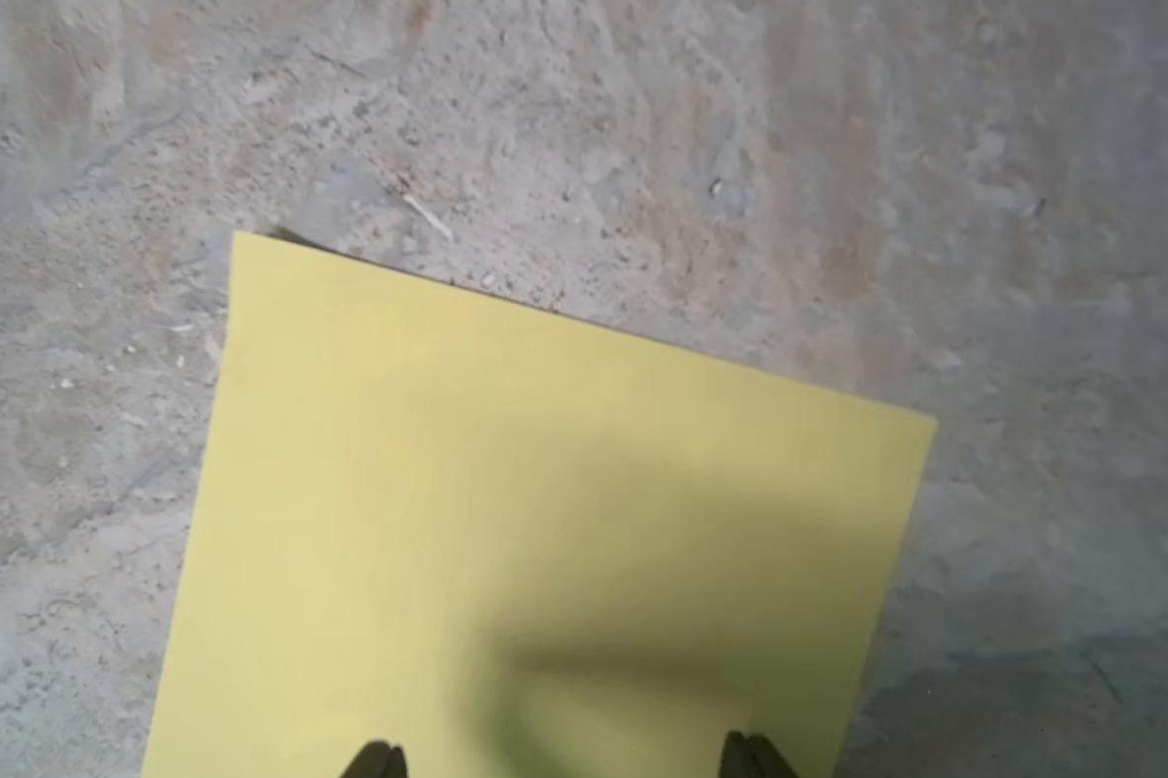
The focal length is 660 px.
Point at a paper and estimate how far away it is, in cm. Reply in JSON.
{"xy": [511, 494], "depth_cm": 10.9}
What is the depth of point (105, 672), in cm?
13.5
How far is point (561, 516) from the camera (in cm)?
10.7
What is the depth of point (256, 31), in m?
0.12
